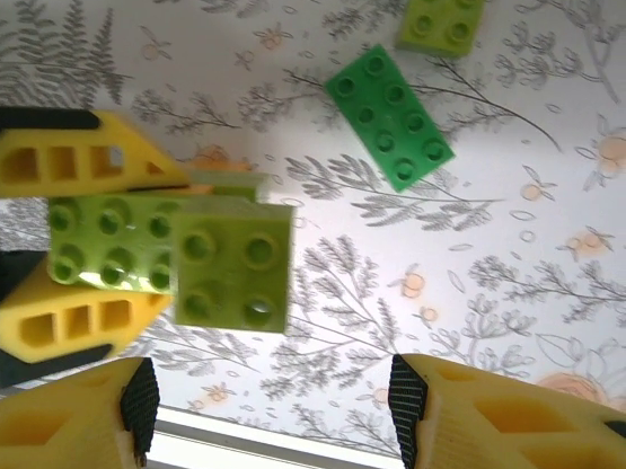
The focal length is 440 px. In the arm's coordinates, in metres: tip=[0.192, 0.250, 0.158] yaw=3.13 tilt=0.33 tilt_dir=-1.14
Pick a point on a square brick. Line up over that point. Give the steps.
Square brick: pixel (231, 276)
Where the gripper would land: (285, 330)
Error right in the picture ≈ -0.014 m
Error up in the picture ≈ 0.014 m
Picture right, in the arm's axes = (cos(yaw), sin(yaw)) = (cos(3.13), sin(3.13)) = (-1.000, 0.012)
Picture up, in the arm's axes = (-sin(yaw), cos(yaw)) = (-0.012, -1.000)
Move = error right × picture right + error up × picture up = -0.014 × (-1.000, 0.012) + 0.014 × (-0.012, -1.000) = (0.014, -0.014) m
New position = tip + move = (0.192, 0.250) + (0.014, -0.014) = (0.206, 0.236) m
Distance to move = √(0.014² + (-0.014)²) = 0.01980 m
Lined up before moving (within 0.02 m)? 0.01980 < 0.02, so yes
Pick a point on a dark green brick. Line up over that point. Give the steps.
Dark green brick: pixel (389, 132)
Where the gripper would land: (285, 330)
Error right in the picture ≈ 0.038 m
Error up in the picture ≈ 0.053 m
Picture right, in the arm's axes = (cos(yaw), sin(yaw)) = (cos(3.13), sin(3.13)) = (-1.000, 0.012)
Picture up, in the arm's axes = (-sin(yaw), cos(yaw)) = (-0.012, -1.000)
Move = error right × picture right + error up × picture up = 0.038 × (-1.000, 0.012) + 0.053 × (-0.012, -1.000) = (-0.039, -0.053) m
New position = tip + move = (0.192, 0.250) + (-0.039, -0.053) = (0.153, 0.197) m
Distance to move = √((-0.039)² + (-0.053)²) = 0.066 m
Lined up before moving (within 0.02 m)? 0.066 ≥ 0.02, so no
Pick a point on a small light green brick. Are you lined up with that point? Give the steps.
Small light green brick: pixel (446, 11)
Where the gripper would land: (285, 330)
Error right in the picture ≈ 0.062 m
Error up in the picture ≈ 0.106 m
Picture right, in the arm's axes = (cos(yaw), sin(yaw)) = (cos(3.13), sin(3.13)) = (-1.000, 0.012)
Picture up, in the arm's axes = (-sin(yaw), cos(yaw)) = (-0.012, -1.000)
Move = error right × picture right + error up × picture up = 0.062 × (-1.000, 0.012) + 0.106 × (-0.012, -1.000) = (-0.063, -0.105) m
New position = tip + move = (0.192, 0.250) + (-0.063, -0.105) = (0.129, 0.145) m
Distance to move = √((-0.063)² + (-0.105)²) = 0.122 m
Lined up (within 0.02 m)? 0.122 ≥ 0.02, so no
